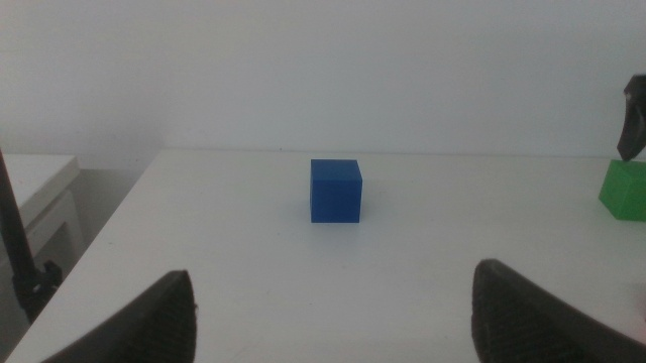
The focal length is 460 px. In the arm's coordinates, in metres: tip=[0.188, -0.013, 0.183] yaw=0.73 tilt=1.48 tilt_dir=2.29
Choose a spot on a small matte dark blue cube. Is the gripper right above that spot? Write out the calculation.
Small matte dark blue cube: pixel (335, 176)
Spot straight below the gripper: below the picture
Error right in the picture ≈ 0.018 m
Error up in the picture ≈ 0.333 m
Picture right, in the arm's axes = (cos(yaw), sin(yaw)) = (cos(0.73), sin(0.73)) = (0.745, 0.667)
Picture up, in the arm's axes = (-sin(yaw), cos(yaw)) = (-0.667, 0.745)
Move = error right · picture right + error up · picture up = 0.018 · (0.745, 0.667) + 0.333 · (-0.667, 0.745) = (-0.209, 0.260) m
Target = tip + move = (0.188, -0.013) + (-0.209, 0.260) = (-0.021, 0.247) m
Distance to move = √((-0.209)² + 0.260²) = 0.334 m
Lined up (within 0.02 m)? 0.334 ≥ 0.02, so no
